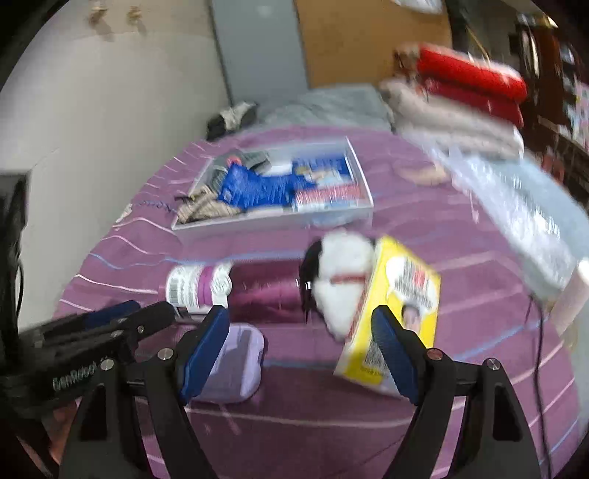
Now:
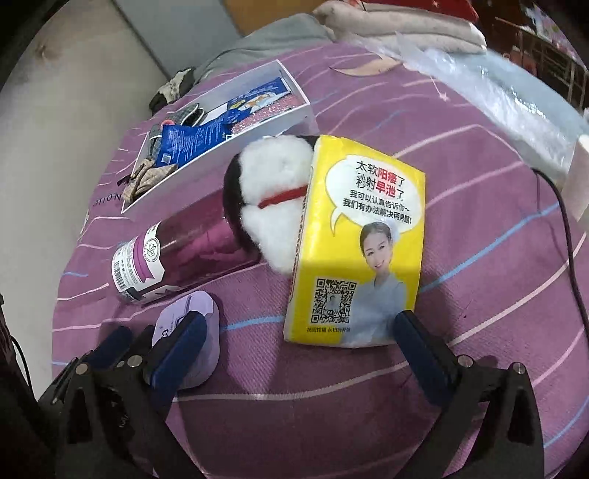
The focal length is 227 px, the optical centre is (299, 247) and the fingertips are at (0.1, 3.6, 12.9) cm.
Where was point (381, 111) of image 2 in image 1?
[427, 226]
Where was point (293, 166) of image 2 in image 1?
[361, 259]
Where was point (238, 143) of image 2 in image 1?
[305, 217]
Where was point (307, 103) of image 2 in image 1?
[372, 204]
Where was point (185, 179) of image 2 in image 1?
[248, 228]
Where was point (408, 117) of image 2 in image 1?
[446, 238]
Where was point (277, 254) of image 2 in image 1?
[337, 319]
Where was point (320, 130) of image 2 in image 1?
[375, 225]
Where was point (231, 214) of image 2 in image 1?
[303, 282]
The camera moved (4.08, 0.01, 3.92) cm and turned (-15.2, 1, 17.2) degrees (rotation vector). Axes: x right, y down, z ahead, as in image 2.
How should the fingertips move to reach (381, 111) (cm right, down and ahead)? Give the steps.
Match in image 1: (427, 226)
Lens distortion: too large to triangulate
Depth ~ 16.4 cm
Right of the camera ~ 7.2 cm
Down from the camera ~ -11.9 cm
Offset = (right, down, depth) - fingertips = (7.2, -11.9, 16.4) - (0.1, 3.6, 12.9) = (7.1, -15.5, 3.5) cm
Between the fingers? no
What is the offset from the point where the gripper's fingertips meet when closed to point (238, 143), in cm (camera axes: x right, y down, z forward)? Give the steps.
Match in image 1: (305, 217)
Lens distortion: too large to triangulate
Depth ~ 20.0 cm
Right of the camera ~ -6.0 cm
Down from the camera ~ -10.2 cm
Offset = (right, down, depth) - fingertips = (-6.0, -10.2, 20.0) - (0.1, 3.6, 12.9) = (-6.1, -13.8, 7.1) cm
Between the fingers? no
